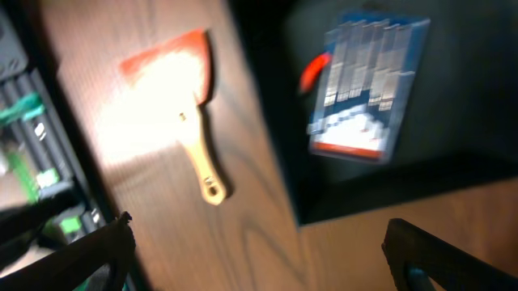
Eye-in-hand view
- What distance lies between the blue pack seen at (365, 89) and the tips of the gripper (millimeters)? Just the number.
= 200
